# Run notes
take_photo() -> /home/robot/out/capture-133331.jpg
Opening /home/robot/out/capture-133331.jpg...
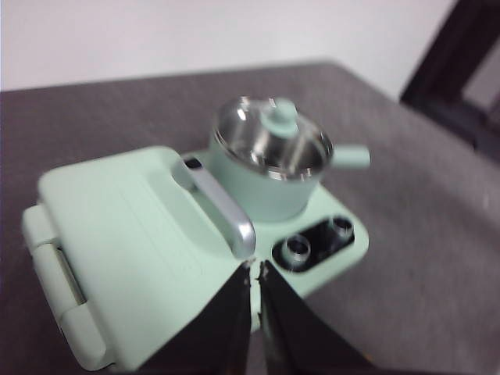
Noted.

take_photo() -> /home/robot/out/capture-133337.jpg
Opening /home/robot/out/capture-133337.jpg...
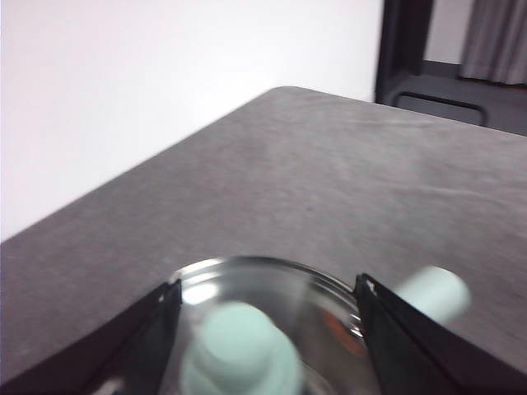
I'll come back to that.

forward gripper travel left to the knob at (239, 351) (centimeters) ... 0.9
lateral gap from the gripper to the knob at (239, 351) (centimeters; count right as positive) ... -1.3
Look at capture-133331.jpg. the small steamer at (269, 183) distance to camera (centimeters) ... 40.2
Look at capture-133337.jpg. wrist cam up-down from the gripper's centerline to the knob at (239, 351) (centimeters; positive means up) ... -3.4
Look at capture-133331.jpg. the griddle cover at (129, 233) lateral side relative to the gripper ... left
